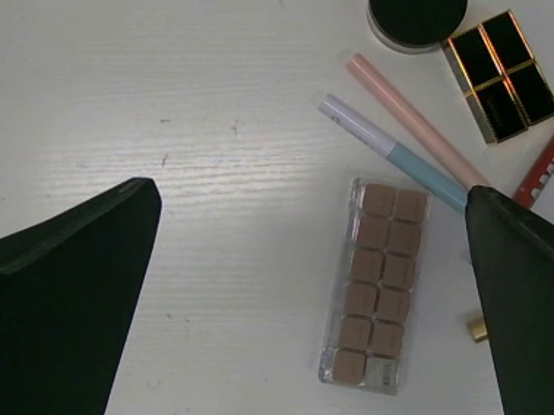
**Determine the physical width of the brownish-pink palette at 366,338. (in cm) A rough figure will do.**
about 5 centimeters

**What's the actual width across the black-and-gold palette at 499,75? (in cm) A rough figure will do.**
about 5 centimeters

**Along the viewing direction, how far away is the round black compact? (in cm) A rough figure will do.**
about 36 centimeters

**How far is the pink pencil from me, looking through this camera? (in cm) A rough figure will do.**
about 38 centimeters

